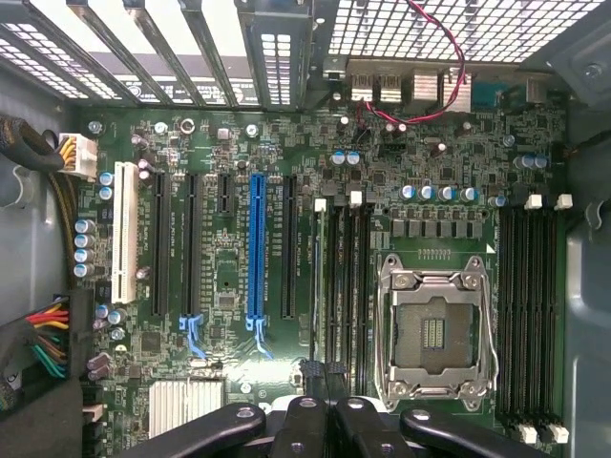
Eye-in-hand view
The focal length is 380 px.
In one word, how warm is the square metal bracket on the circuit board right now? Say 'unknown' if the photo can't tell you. Unknown
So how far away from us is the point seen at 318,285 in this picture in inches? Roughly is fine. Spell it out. Ten inches.
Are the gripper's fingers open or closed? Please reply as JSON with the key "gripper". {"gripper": "closed"}
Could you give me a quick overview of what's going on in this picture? The view looks down into an open computer case with a green motherboard inside. There are long expansion slots on the left, including a white one and a blue one, and a metal-framed processor socket on the right between banks of black memory slots. A black robotic gripper reaches in from the bottom edge.
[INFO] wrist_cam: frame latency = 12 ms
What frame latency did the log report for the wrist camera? The log reported a frame latency of 12 ms.
